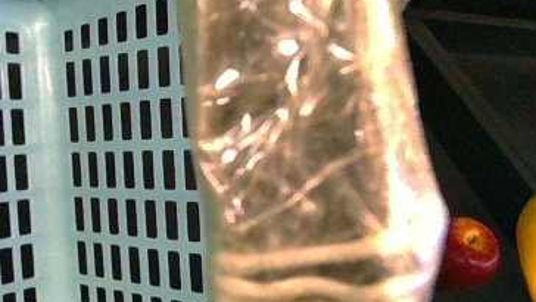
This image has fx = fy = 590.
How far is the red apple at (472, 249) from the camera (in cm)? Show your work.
Real size ≈ 7.9 cm
Edges: (464, 289), (479, 221)
Size in the image = sqrt((479 - 464)^2 + (289 - 221)^2) = 70 px
Distance from the camera = focal length * real size / size in the image = 590 * 7.9 / 70 = 66.6 cm
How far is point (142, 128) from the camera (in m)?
0.29
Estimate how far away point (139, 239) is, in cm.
30.1
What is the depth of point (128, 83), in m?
0.30
